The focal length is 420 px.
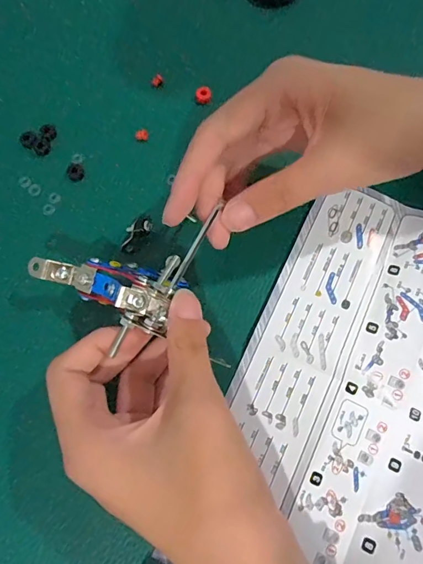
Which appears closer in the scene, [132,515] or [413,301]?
[132,515]

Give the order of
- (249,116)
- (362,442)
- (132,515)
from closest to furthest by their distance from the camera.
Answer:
(132,515) → (249,116) → (362,442)

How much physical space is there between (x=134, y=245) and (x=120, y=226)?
18 mm

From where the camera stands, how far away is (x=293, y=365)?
0.730ft

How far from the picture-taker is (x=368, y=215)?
249 mm

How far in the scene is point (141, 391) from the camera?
0.665 feet

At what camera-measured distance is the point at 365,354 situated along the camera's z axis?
22.6 cm

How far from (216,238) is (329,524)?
14.8cm

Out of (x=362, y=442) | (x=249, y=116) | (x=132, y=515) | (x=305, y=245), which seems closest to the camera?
(x=132, y=515)

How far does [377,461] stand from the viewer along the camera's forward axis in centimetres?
21.2

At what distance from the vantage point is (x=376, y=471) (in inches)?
8.31

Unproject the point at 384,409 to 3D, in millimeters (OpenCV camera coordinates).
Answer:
(89, 66, 217)

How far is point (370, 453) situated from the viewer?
21.3cm

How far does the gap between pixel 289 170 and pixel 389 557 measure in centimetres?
18.7

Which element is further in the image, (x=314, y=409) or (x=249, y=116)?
(x=314, y=409)

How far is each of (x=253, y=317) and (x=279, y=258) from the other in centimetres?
3.7

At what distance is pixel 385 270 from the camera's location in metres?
0.240

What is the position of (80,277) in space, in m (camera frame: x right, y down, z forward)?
(-0.067, -0.002, 0.216)

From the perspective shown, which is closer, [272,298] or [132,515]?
[132,515]

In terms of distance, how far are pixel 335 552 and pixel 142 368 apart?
12.7 centimetres

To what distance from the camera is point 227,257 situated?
0.248 meters

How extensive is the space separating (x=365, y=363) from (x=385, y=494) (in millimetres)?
64

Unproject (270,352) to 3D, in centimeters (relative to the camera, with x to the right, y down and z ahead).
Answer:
(3.1, 3.8, 22.5)
